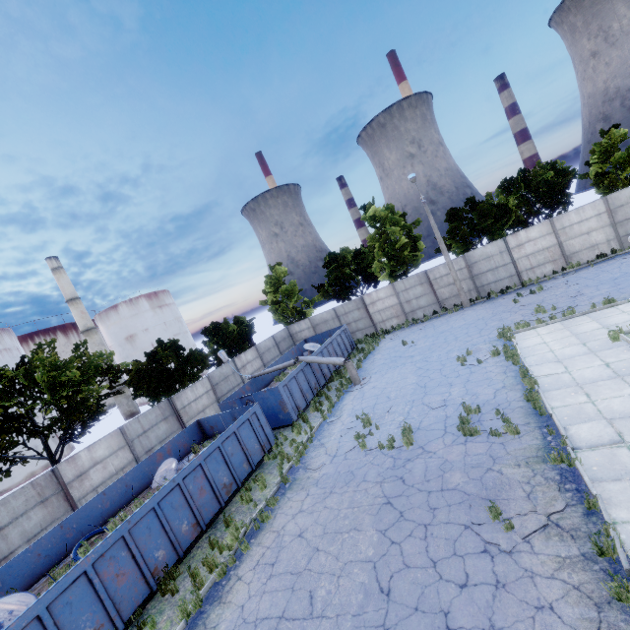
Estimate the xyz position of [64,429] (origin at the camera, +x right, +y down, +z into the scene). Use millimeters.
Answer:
(-12595, 5765, 15836)

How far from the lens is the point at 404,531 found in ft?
24.2

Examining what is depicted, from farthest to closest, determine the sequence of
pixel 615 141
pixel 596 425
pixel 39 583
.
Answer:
pixel 615 141 > pixel 39 583 > pixel 596 425

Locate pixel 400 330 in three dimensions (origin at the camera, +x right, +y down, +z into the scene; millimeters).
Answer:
(7075, 1268, 26172)

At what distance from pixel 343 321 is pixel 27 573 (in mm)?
23912

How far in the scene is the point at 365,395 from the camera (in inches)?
636

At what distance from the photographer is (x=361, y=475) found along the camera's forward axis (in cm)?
1002

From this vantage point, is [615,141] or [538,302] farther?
[615,141]

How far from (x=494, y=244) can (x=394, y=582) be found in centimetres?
2306

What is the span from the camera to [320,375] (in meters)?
20.2

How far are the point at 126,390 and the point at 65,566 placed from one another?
4232 cm

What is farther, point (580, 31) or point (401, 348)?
point (580, 31)

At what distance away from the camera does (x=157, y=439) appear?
1733 cm

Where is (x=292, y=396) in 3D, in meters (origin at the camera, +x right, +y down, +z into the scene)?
(-1.19, 4.36, 16.92)

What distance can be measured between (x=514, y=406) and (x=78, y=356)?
78.0 ft

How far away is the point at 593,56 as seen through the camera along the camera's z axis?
246 feet

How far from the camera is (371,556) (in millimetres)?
7109

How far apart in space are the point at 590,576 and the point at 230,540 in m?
8.39

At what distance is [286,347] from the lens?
101 ft

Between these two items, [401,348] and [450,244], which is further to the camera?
[450,244]

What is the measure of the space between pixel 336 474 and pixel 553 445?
6324mm

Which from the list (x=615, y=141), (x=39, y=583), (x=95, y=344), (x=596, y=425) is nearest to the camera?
(x=596, y=425)

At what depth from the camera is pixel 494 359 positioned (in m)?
13.7
